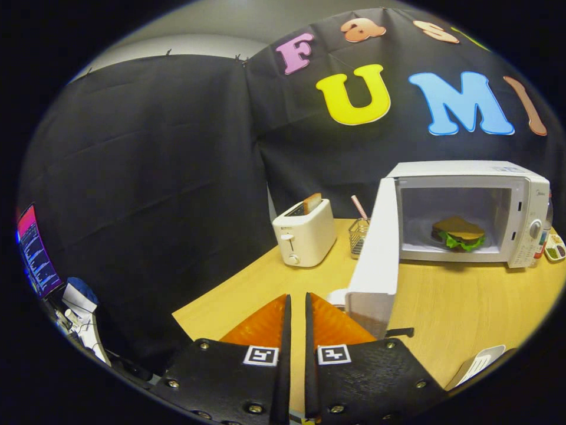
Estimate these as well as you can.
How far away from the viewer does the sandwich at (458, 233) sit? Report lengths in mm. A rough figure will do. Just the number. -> 287
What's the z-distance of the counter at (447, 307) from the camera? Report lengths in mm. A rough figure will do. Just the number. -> 207
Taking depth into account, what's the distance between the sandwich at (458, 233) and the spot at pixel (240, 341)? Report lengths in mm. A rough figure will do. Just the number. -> 454
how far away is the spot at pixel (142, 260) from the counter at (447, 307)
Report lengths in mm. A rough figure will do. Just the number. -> 973
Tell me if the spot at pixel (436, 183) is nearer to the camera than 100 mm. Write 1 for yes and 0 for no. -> 0
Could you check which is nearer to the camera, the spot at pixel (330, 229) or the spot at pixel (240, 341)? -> spot at pixel (240, 341)
